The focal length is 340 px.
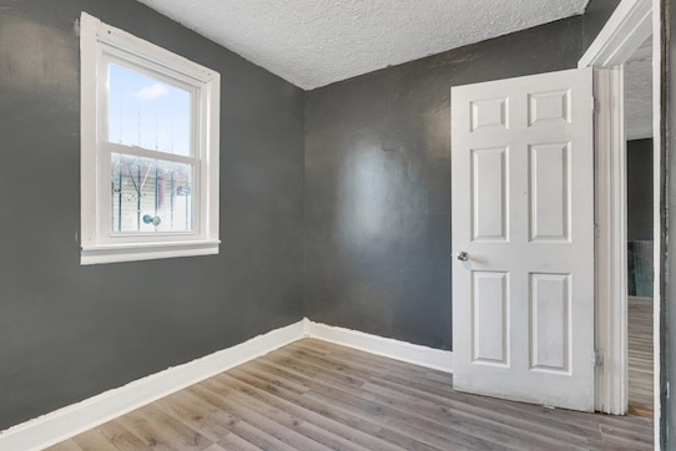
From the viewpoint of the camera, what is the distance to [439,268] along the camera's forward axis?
2.62 m

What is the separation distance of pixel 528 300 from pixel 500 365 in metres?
0.44

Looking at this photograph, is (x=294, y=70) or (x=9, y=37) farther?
(x=294, y=70)

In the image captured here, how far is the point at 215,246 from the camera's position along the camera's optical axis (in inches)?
94.8

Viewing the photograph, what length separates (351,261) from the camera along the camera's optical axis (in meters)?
3.05

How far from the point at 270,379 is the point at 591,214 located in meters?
2.25

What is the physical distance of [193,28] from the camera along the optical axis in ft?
7.29

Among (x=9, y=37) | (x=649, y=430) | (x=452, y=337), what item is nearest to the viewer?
(x=9, y=37)

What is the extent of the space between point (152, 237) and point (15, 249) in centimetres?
68

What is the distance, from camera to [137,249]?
192 cm

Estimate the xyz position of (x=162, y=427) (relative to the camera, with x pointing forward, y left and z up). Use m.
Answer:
(1.74, 0.94, -1.09)

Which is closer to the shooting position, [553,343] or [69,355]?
[69,355]

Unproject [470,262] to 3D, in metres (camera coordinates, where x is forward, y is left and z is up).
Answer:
(2.26, -0.86, -0.24)

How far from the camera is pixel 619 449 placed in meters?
1.70

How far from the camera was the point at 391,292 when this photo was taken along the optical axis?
2.84 m

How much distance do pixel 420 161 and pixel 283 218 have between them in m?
1.29

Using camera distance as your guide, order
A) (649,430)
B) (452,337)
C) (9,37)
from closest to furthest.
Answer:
(9,37), (649,430), (452,337)

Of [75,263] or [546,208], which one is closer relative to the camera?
[75,263]

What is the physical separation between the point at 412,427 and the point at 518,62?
2.40 metres

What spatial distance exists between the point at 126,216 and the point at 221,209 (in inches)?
26.2

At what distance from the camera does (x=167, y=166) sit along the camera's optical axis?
7.15ft

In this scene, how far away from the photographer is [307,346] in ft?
9.77

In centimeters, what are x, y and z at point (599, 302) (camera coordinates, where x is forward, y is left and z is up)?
(203, -148, -44)
